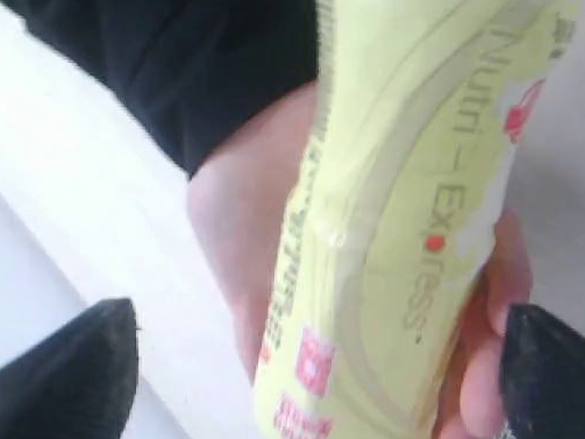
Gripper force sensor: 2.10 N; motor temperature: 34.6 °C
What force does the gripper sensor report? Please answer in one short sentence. The gripper force sensor reports 2.10 N.
Give me the range from the camera to the yellow bottle located at column 402, row 240. I need it in inches. Just the number. 5.4
Find the distance between the point at column 415, row 87 and the yellow bottle located at column 402, row 240. I need it in inches. Just the number. 1.5
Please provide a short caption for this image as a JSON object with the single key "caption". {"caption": "A hand holds a pale yellow bottle labelled Nutri-Express between two dark gripper fingers."}
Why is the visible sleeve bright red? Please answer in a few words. The sleeve is black, not red.
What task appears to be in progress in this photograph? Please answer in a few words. Handing over a bottle
